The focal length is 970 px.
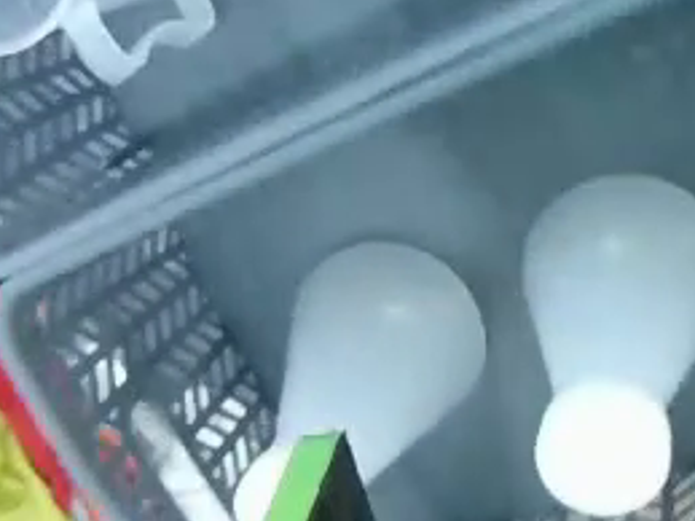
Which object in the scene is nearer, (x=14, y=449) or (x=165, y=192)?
(x=165, y=192)

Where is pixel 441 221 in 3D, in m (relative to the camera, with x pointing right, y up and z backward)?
(0.039, 0.016, -0.405)

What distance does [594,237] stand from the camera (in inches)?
13.35

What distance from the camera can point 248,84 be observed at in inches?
15.99

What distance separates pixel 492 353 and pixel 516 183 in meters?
0.077

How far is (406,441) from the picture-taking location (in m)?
0.358

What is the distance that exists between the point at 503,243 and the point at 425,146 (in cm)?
5.1

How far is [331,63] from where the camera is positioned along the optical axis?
391 mm

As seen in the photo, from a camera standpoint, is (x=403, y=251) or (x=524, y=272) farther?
(x=403, y=251)

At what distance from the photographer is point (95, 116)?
0.418m

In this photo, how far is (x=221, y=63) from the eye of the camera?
40.7 centimetres

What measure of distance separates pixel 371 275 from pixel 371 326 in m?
0.030

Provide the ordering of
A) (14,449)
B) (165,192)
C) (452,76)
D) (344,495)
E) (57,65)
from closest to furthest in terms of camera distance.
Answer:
(344,495)
(452,76)
(165,192)
(57,65)
(14,449)

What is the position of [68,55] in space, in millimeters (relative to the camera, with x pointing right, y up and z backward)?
(-125, 87, -412)

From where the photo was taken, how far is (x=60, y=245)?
0.317 m

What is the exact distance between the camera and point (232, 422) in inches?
17.23

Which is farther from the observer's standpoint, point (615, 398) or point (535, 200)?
point (535, 200)

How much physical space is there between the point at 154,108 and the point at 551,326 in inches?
8.14

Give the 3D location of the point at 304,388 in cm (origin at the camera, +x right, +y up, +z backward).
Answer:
(-1.6, -4.6, -34.8)

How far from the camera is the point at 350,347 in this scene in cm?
36.1

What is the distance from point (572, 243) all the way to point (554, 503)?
0.496ft

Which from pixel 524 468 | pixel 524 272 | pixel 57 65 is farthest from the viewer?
pixel 524 468

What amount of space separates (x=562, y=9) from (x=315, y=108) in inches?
2.92
